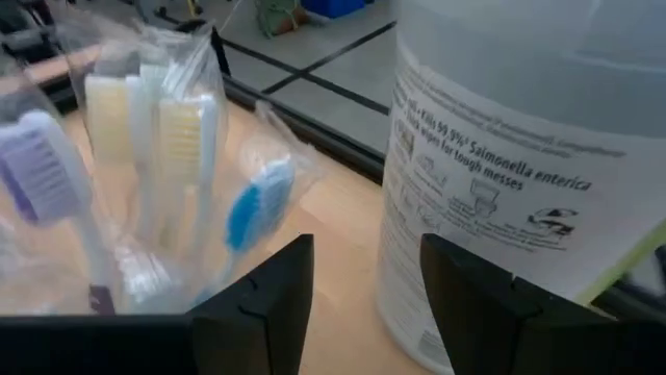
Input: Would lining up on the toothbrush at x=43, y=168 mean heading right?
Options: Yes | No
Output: No
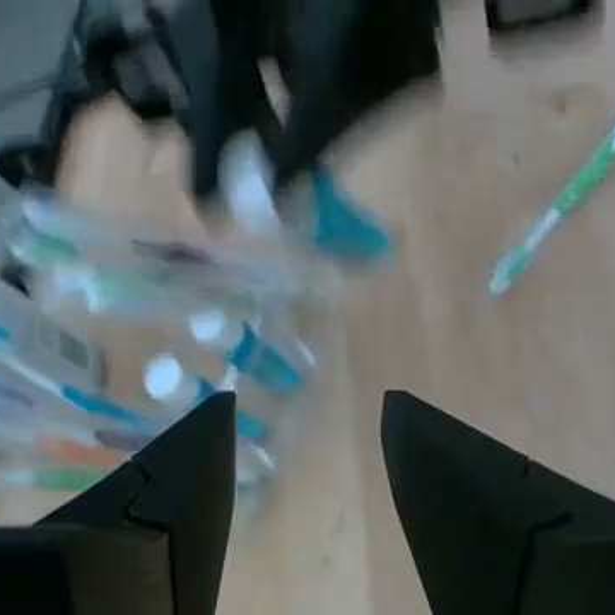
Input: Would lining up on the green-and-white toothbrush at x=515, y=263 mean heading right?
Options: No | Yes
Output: Yes
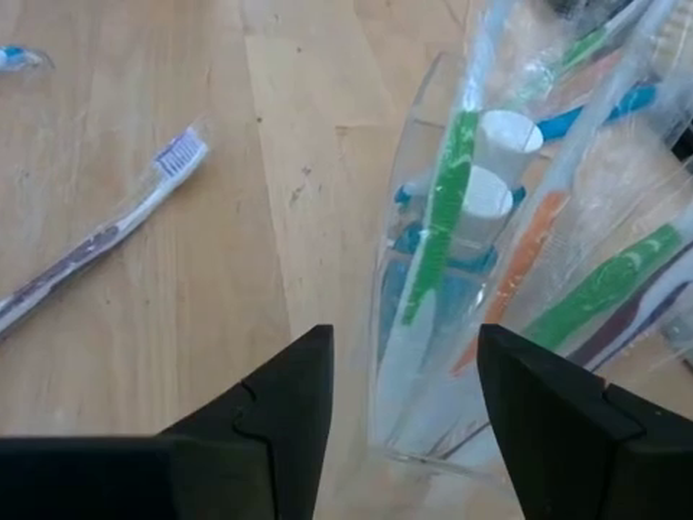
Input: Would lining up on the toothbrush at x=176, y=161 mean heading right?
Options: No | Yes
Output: No
